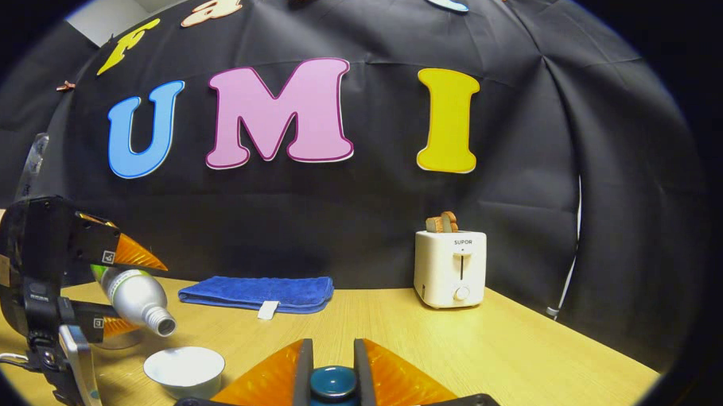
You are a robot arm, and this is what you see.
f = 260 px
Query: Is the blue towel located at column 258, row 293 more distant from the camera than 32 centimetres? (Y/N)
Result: Y.
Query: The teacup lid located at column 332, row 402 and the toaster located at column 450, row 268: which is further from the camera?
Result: The toaster.
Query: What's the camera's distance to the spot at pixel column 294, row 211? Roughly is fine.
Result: 61 centimetres.
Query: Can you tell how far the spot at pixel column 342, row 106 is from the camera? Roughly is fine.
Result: 58 centimetres.
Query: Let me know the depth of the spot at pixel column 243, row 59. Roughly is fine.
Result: 54 centimetres.
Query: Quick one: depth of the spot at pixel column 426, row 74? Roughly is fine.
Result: 57 centimetres.
